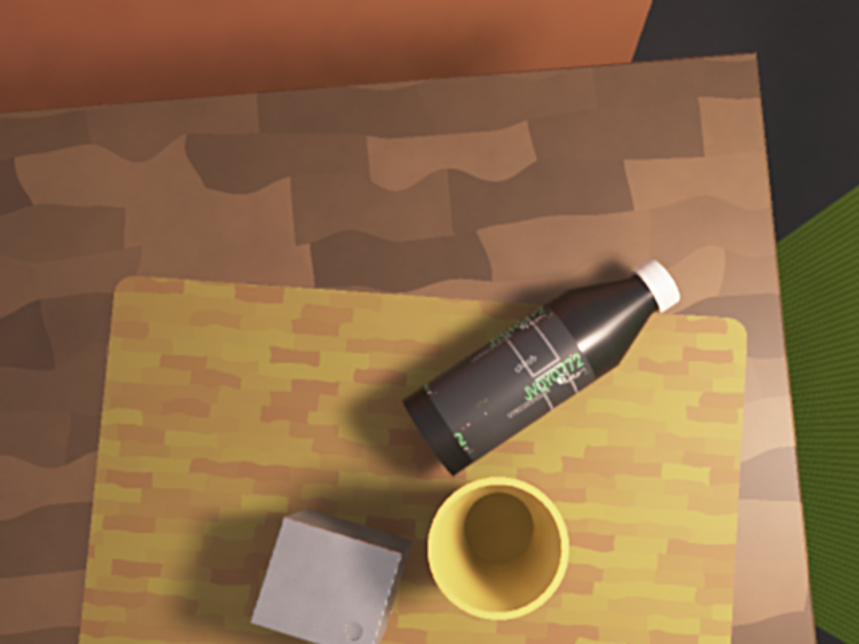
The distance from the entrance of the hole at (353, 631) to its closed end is 0.003 m.
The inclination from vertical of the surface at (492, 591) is 6 deg.
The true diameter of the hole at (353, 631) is 0.010 m.
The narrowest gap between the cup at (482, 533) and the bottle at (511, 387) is 0.014 m.
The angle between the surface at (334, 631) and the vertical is 90 deg.
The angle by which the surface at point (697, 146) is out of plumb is 90 deg.
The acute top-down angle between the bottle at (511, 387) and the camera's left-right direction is 33 deg.
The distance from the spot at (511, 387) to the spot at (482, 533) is 0.101 m.
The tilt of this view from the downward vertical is 9 deg.
